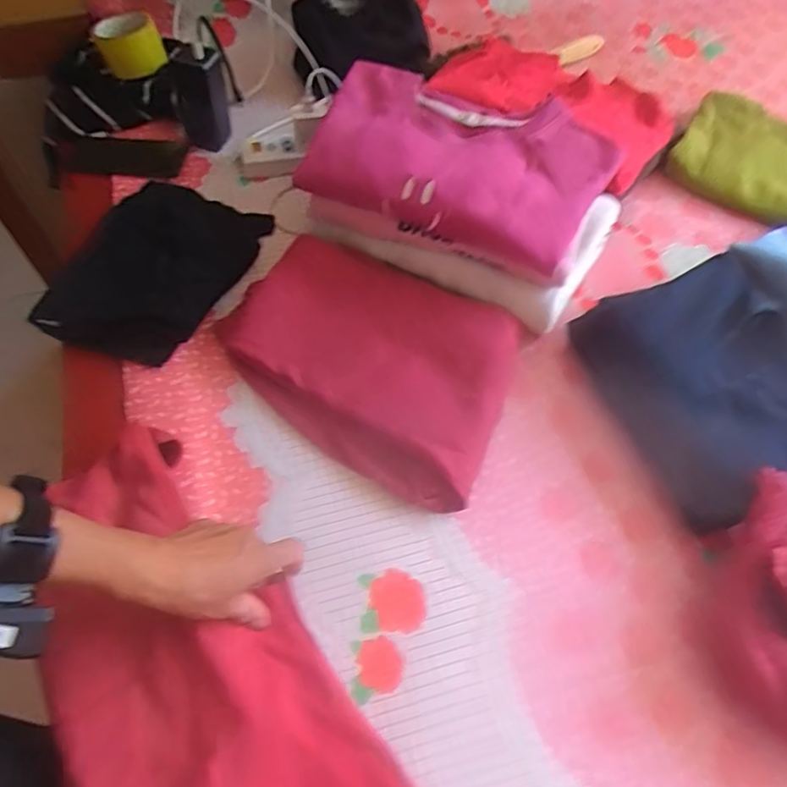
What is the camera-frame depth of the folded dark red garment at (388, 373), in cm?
67.2
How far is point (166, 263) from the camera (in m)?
0.694
